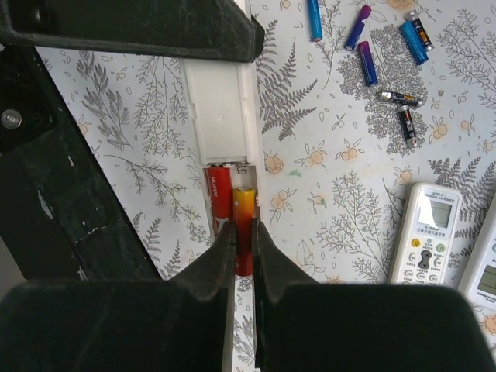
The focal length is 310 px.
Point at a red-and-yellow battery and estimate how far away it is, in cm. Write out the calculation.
Location: (243, 197)
Edges: (244, 188), (244, 275)
Size in the image = 275 - 188 = 87 px
Actual size ≈ 4.3 cm
Depth = focal length × actual size / size in the image = 310 × 4.3 / 87 = 15.3 cm
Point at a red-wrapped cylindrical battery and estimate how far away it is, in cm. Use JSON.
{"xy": [218, 174], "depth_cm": 13.8}
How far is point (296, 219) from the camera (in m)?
0.31
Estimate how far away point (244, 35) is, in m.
0.11
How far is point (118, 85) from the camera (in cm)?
30.2
